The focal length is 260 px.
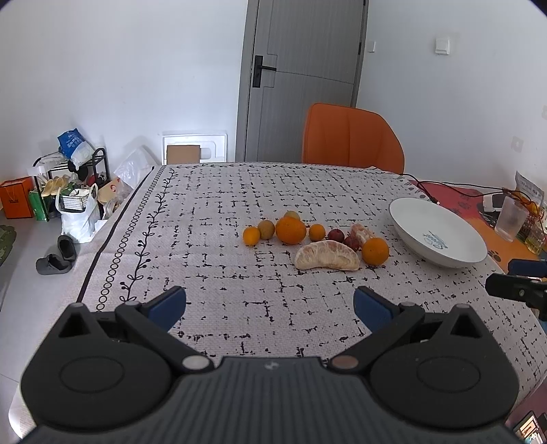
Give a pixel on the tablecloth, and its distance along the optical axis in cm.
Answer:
(219, 239), 34.9 cm

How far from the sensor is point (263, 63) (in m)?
1.469

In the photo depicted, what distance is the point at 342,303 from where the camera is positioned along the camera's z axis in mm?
270

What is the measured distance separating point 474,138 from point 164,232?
3.889ft

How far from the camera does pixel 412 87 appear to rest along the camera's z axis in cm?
111.6

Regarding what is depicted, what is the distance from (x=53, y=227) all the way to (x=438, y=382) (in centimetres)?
218.2

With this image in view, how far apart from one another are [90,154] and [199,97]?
0.883 metres

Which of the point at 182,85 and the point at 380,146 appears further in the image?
the point at 182,85

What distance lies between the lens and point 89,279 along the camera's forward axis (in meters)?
0.247

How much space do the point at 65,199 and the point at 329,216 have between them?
1.686 meters

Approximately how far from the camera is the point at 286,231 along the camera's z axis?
0.341m

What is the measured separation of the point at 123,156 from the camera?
1.615 m

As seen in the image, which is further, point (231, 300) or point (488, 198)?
point (488, 198)

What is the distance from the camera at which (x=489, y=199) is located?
57.4 cm

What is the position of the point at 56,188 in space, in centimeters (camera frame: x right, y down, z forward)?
(-158.9, -28.9, 135.7)

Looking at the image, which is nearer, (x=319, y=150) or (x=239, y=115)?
(x=319, y=150)

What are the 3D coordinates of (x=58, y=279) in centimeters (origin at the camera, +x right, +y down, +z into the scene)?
(-134.3, 32.6, 115.5)

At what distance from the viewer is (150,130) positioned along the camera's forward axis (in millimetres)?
1578
